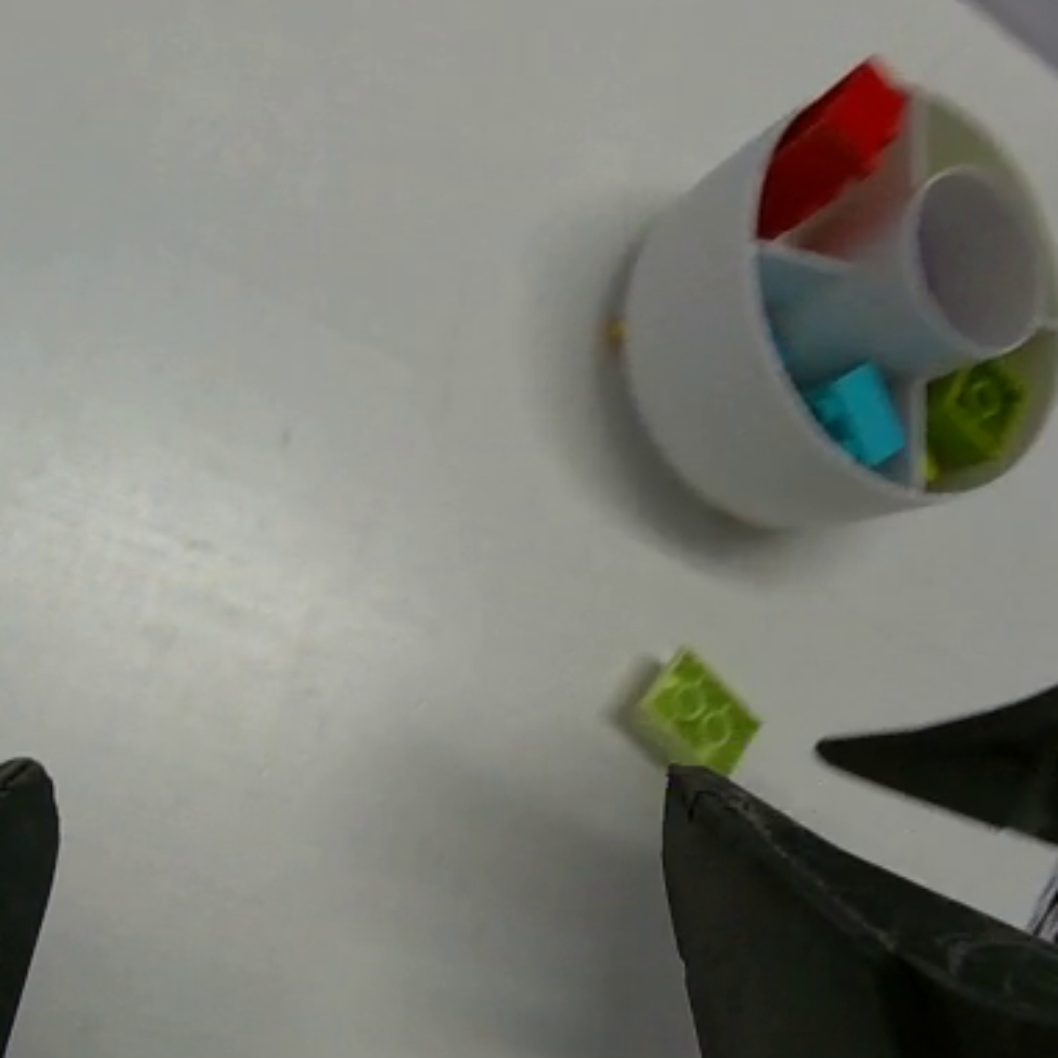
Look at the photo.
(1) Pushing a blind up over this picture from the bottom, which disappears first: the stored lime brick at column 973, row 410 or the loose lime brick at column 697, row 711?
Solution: the loose lime brick
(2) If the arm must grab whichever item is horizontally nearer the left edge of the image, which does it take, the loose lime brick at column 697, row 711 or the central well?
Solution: the loose lime brick
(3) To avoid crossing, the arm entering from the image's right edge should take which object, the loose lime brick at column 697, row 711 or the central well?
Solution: the central well
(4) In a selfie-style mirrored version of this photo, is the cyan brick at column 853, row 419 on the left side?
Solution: yes
